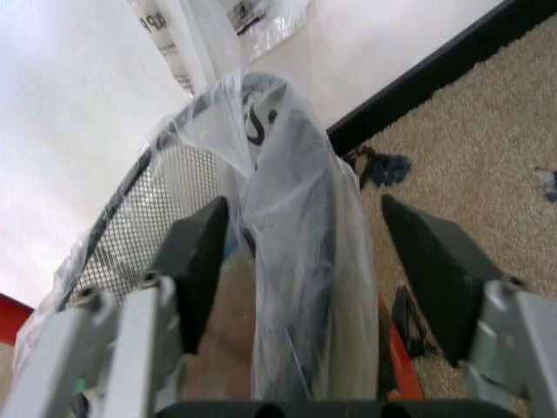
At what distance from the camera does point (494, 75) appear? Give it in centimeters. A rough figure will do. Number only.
38
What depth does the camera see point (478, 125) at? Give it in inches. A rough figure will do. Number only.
14
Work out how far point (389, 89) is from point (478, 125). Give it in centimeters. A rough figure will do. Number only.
12
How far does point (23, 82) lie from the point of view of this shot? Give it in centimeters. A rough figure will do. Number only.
41
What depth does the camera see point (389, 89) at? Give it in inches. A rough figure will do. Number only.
17
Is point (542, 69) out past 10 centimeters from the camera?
yes
